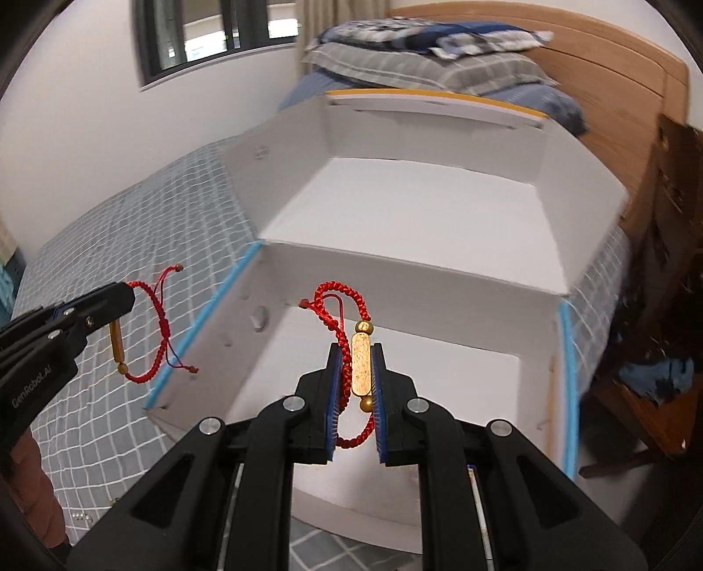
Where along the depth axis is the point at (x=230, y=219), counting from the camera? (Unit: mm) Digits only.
589

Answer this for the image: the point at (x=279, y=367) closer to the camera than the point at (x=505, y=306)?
No.

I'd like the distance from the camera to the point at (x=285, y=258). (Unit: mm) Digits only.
299

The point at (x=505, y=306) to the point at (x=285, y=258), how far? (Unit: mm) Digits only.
242

